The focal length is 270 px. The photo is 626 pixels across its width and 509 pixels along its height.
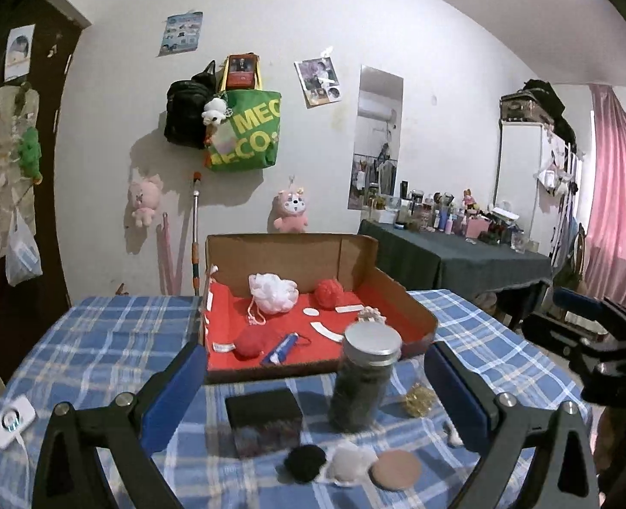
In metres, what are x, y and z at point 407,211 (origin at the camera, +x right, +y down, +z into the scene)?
(0.518, -0.239, 1.374)

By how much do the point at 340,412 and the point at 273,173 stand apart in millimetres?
1223

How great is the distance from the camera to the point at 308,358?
37.3 centimetres

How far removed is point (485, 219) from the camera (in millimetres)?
1450

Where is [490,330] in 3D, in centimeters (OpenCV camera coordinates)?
(38.8, 16.1, 46.2)

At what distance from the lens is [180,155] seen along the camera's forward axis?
1129mm

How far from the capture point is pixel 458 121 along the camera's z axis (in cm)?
148.7

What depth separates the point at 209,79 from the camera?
38.54 inches

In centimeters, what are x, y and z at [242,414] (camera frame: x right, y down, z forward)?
(-6.4, 14.3, 19.9)

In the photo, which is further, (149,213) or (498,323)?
(149,213)

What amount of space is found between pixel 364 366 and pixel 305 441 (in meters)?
0.118

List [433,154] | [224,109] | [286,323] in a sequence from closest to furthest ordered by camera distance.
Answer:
[286,323]
[224,109]
[433,154]

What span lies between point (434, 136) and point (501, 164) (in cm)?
75.1

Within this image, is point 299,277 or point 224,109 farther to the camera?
point 224,109

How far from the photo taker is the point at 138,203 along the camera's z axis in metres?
1.045

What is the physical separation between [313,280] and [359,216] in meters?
0.997

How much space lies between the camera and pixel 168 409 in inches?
2.57

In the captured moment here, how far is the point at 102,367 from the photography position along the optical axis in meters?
0.268

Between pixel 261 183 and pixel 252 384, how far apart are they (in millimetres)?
1141

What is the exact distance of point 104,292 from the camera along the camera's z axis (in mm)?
1186

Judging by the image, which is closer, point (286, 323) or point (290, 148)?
point (286, 323)

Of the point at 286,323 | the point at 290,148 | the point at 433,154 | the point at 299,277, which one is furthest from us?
the point at 433,154

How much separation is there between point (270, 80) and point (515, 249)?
171.1 centimetres
